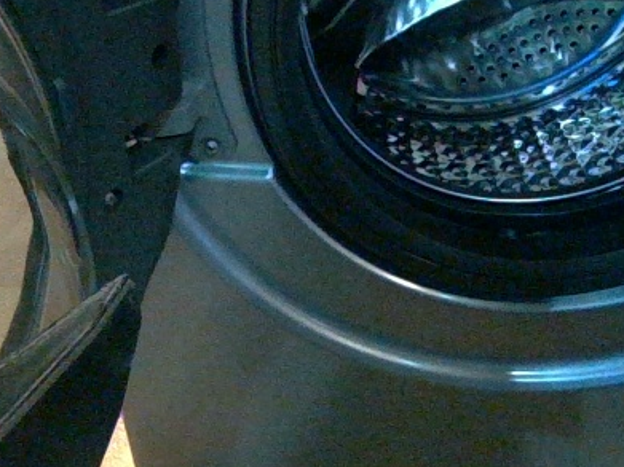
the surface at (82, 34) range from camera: 26.7 cm
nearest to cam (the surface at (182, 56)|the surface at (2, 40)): the surface at (2, 40)
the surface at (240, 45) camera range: 35.2 cm
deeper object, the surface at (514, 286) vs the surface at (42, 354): the surface at (514, 286)
